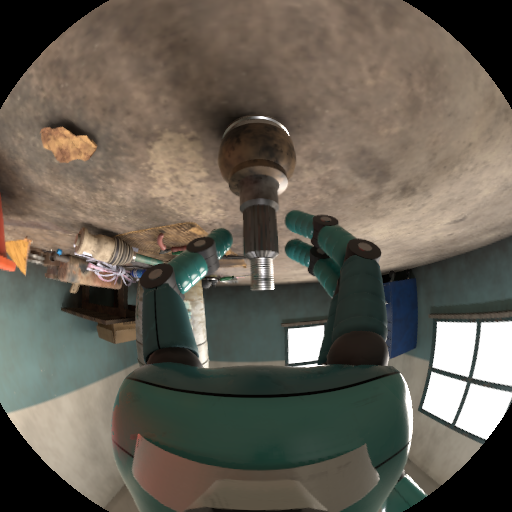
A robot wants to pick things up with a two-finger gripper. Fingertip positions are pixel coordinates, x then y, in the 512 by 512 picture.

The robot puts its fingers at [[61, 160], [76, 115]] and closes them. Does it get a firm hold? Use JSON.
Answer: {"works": true}

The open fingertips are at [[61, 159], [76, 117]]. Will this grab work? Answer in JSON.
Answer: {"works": true}

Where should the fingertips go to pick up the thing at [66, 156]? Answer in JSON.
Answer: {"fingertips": [[43, 150], [50, 112]]}

